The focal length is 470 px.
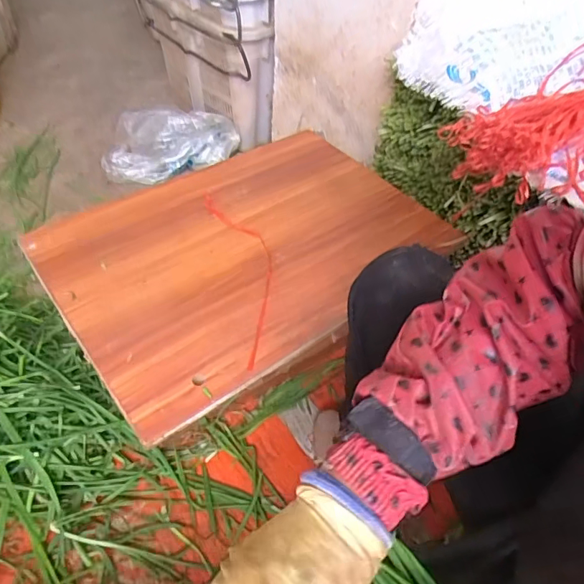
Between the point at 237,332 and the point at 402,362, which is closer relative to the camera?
the point at 402,362

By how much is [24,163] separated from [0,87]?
97.1 centimetres

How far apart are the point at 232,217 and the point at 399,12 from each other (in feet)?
1.632

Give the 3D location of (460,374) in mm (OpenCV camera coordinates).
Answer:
(107, 53, 300)

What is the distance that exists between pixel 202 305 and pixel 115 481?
0.339 meters

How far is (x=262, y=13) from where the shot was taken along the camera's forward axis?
1.220m

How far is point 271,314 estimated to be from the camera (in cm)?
61.4

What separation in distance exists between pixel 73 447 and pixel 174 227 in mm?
384

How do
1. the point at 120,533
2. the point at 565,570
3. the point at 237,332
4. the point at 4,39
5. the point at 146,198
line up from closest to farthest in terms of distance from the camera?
the point at 565,570 → the point at 237,332 → the point at 120,533 → the point at 146,198 → the point at 4,39

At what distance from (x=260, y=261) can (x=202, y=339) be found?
0.517ft

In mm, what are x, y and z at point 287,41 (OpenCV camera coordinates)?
(-11, -606, 1141)

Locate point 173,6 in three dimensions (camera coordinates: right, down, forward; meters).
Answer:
(-0.328, -0.789, 1.301)

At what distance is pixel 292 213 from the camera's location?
760 mm

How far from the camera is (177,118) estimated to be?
1230 millimetres

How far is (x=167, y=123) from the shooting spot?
4.069ft

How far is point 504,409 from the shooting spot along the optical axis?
294 millimetres

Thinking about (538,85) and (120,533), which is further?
(538,85)

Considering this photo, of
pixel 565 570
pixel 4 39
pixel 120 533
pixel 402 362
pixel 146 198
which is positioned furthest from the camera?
pixel 4 39

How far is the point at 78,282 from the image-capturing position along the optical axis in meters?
0.634

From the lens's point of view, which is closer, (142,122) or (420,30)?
(420,30)

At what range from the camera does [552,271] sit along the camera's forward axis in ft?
0.958

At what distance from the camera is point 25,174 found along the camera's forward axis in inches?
53.89

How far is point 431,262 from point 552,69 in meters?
0.600
